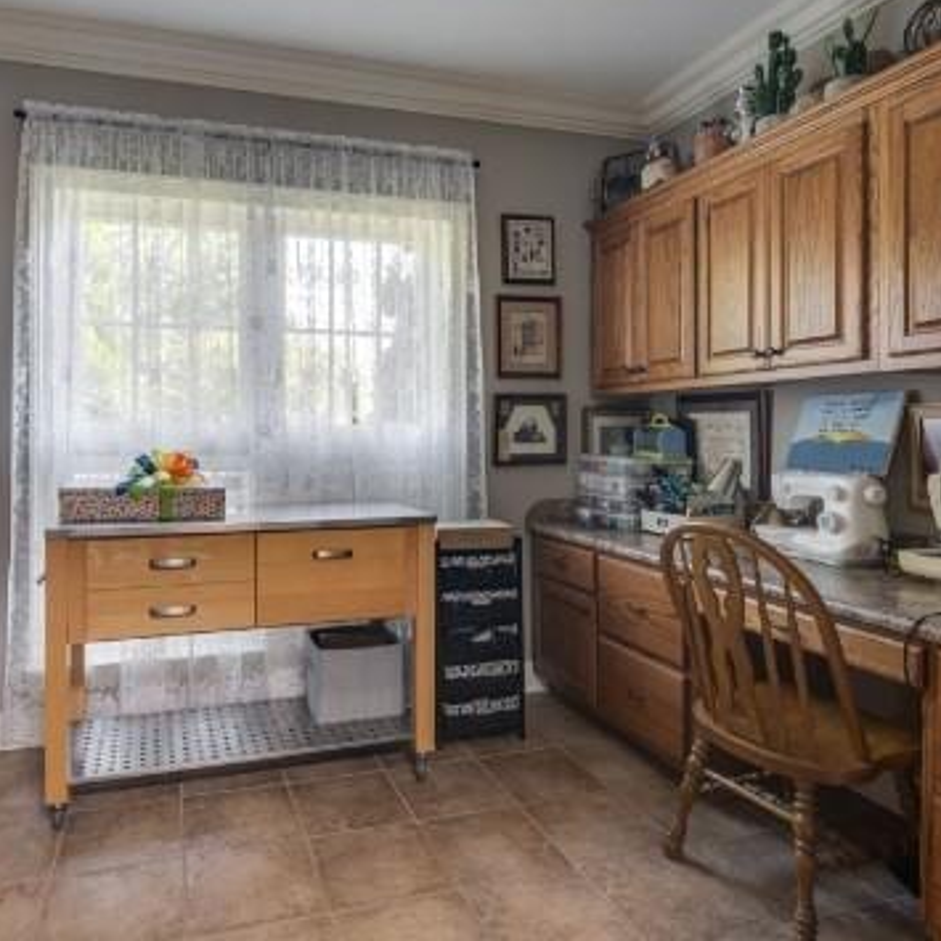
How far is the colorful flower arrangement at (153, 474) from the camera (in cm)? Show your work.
Endpoints: (114, 487), (201, 477)
Physical size ≈ 28.7 cm
Apparent size = √((201 - 114)² + (487 - 477)²) = 88 px
Focal length ≈ 750 px
Depth = focal length · physical size / apparent size = 750 · 28.7 / 88 = 244.6 cm
